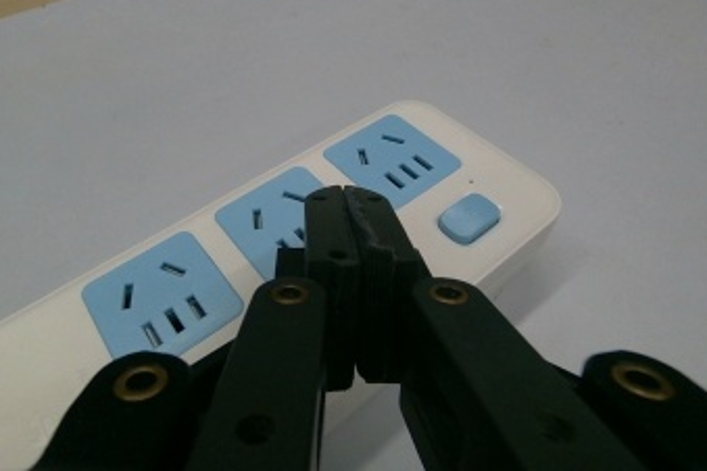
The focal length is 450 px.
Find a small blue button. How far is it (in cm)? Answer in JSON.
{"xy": [470, 217], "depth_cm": 13.1}
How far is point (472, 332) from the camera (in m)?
0.067
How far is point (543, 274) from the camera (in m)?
0.154
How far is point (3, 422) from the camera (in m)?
0.103
